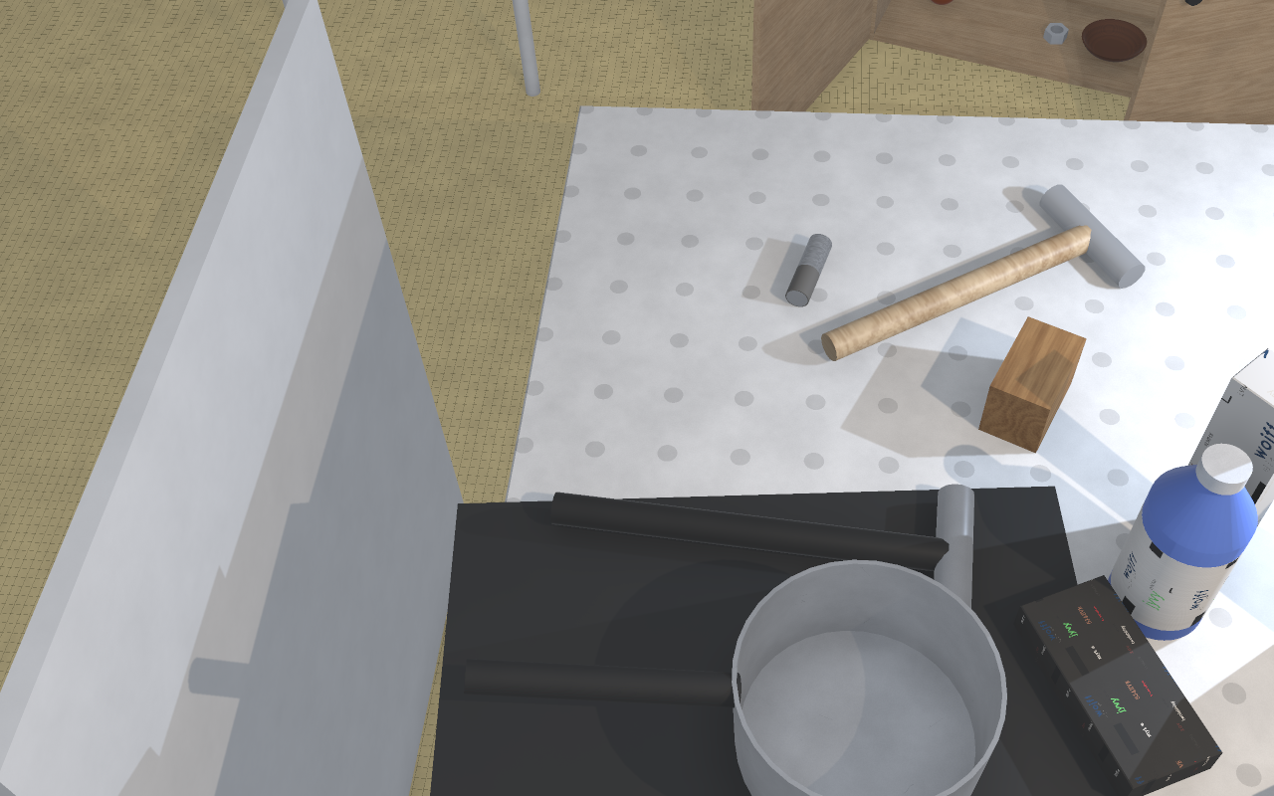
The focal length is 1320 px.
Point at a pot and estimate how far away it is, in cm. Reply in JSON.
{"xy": [825, 686], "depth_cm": 92.3}
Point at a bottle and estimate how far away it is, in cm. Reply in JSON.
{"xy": [1185, 542], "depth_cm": 84.2}
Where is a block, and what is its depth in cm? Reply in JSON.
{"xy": [1031, 384], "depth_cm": 100.5}
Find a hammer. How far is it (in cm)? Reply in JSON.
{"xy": [996, 276], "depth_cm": 111.8}
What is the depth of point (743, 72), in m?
2.570
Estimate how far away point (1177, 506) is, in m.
0.843
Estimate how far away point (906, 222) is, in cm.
119.3
